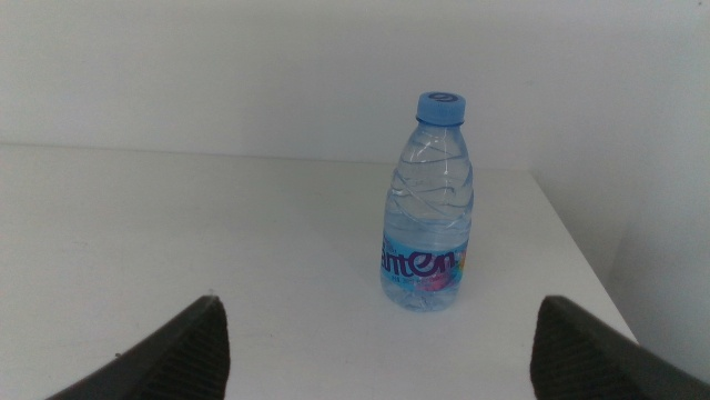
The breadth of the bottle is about 6.2 centimetres.
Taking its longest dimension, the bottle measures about 16.7 centimetres.
